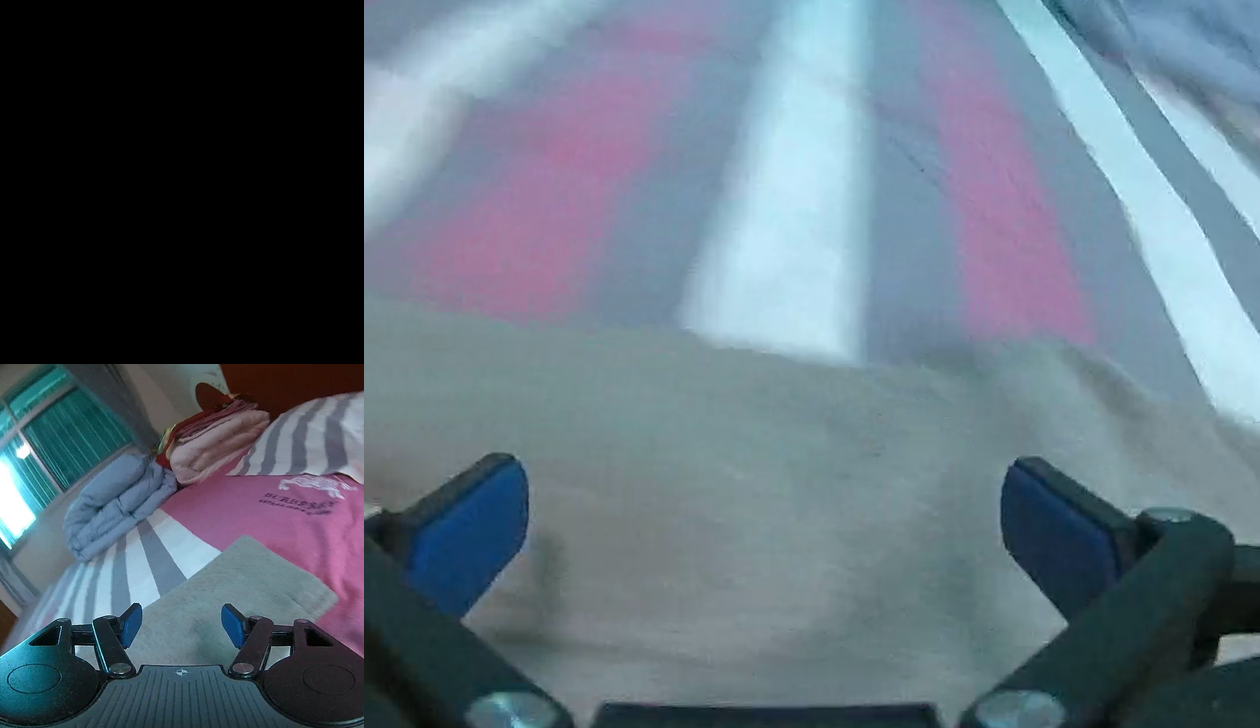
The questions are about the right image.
The camera's distance to the grey pants @ column 742, row 465 comes out to 22.6cm.
Straight-line distance, pixel column 529, row 436 to the striped bed @ column 790, row 127: 27.3cm.
A straight line from pixel column 599, row 502 to the grey pants @ column 742, row 465 would be 4.1cm long.
The depth of the striped bed @ column 790, row 127 is 43.6cm.
Of pixel column 412, row 421 and pixel column 459, row 151, the one farther from the camera is pixel column 459, row 151.
The nearer to the camera, of pixel column 529, row 436 and pixel column 893, row 3, is pixel column 529, row 436.
Measured from the camera, pixel column 599, row 502 is 20.3cm away.
The straight-line distance between pixel column 412, row 421 and pixel column 1087, row 404 is 20.2cm.
